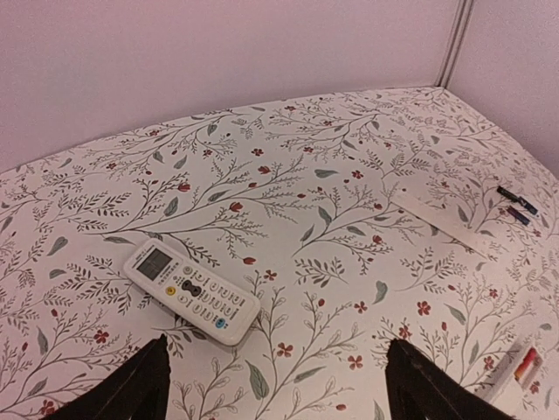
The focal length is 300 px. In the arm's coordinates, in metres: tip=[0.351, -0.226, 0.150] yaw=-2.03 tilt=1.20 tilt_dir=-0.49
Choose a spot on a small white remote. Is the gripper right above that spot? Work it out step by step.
Small white remote: at (212, 304)
Where the gripper would land: (263, 401)
Error right in the image ≈ -0.044 m
Error up in the image ≈ 0.076 m
Image right, in the arm's axes = (cos(yaw), sin(yaw)) = (cos(-2.03), sin(-2.03)) = (-0.443, -0.896)
Image up, in the arm's axes = (-sin(yaw), cos(yaw)) = (0.896, -0.443)
Move = error right * image right + error up * image up = -0.044 * (-0.443, -0.896) + 0.076 * (0.896, -0.443) = (0.088, 0.006) m
Target = tip + move = (0.351, -0.226) + (0.088, 0.006) = (0.439, -0.220) m
Length of the move = sqrt(0.088^2 + 0.006^2) = 0.088 m
Lined up (within 0.02 m)? 0.088 >= 0.02, so no
